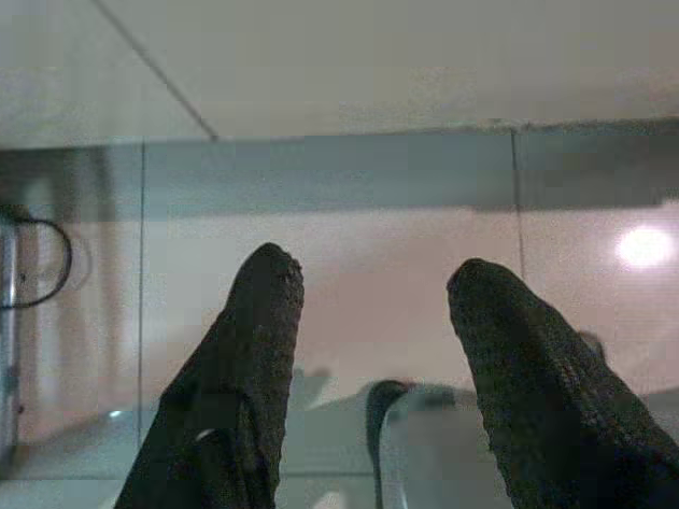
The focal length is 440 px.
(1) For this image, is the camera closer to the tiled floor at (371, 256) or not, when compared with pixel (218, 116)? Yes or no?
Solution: no
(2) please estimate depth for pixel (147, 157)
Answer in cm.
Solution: 66.2 centimetres
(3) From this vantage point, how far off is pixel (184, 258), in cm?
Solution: 65.1 centimetres
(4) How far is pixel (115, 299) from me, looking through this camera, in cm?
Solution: 65.1 centimetres
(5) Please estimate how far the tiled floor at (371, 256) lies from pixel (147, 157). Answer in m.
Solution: 0.371 metres
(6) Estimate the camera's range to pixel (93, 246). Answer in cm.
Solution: 65.9 centimetres
